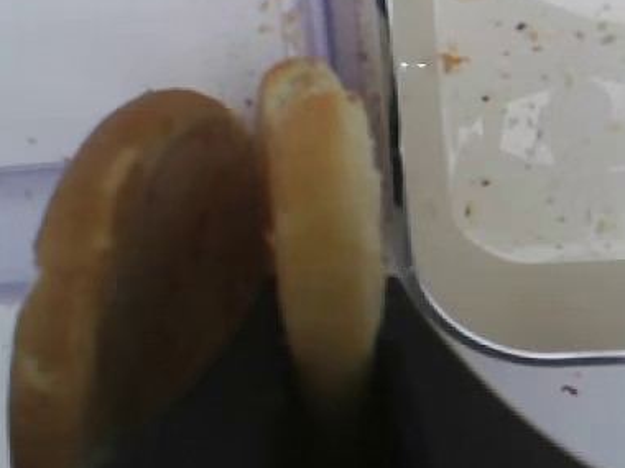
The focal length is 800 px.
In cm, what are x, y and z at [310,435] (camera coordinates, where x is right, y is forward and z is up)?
(0.0, 9.9, -2.4)

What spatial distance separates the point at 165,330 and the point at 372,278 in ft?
0.143

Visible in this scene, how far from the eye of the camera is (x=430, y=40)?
6.40 inches

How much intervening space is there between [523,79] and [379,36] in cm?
3.2

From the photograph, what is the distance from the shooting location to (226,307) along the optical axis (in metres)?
0.148

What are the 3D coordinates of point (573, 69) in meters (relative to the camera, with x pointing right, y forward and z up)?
(0.054, 0.163, 0.034)

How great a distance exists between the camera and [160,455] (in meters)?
0.075

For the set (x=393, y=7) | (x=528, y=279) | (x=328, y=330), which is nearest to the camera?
(x=328, y=330)

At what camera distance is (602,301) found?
174mm

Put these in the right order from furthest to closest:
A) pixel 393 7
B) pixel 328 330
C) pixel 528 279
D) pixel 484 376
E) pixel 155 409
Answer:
pixel 484 376 → pixel 528 279 → pixel 393 7 → pixel 155 409 → pixel 328 330

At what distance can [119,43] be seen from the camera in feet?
0.571

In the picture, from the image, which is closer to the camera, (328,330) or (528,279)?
(328,330)

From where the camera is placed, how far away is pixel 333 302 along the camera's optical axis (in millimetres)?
95

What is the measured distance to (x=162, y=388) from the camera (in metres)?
0.126

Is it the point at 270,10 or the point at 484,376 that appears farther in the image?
the point at 484,376

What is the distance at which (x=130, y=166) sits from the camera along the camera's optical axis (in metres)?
0.115

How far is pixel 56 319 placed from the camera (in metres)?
0.105

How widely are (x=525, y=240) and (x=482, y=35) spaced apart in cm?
4.8

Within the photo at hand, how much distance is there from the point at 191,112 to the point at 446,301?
0.232 ft

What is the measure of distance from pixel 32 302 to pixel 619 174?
0.403ft

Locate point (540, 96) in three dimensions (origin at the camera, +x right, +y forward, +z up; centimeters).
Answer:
(4.8, 16.6, 2.9)

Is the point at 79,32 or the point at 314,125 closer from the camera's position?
the point at 314,125

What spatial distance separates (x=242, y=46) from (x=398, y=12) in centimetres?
3.5
